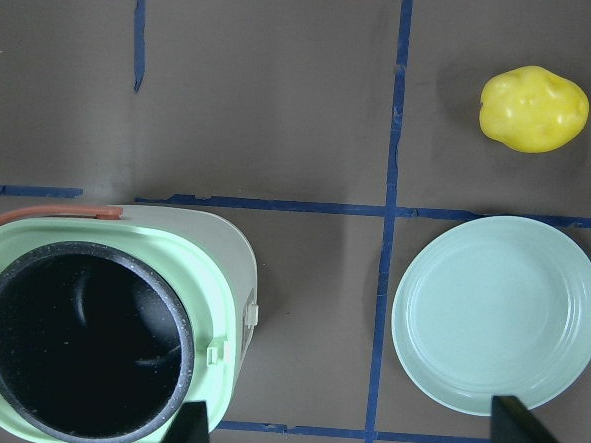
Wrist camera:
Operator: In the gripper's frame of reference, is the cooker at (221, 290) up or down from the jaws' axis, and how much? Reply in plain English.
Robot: From the hand camera's perspective, the cooker at (221, 290) is offset from the gripper centerline by 1.3 centimetres up.
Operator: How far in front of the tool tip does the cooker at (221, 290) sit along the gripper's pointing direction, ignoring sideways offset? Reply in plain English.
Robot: The fingertips would draw level with the cooker at (221, 290) after a forward move of 14.0 centimetres.
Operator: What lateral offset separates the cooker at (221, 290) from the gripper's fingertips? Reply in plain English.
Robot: Laterally, the cooker at (221, 290) lies away from the gripper tips by 7.1 centimetres to the left.
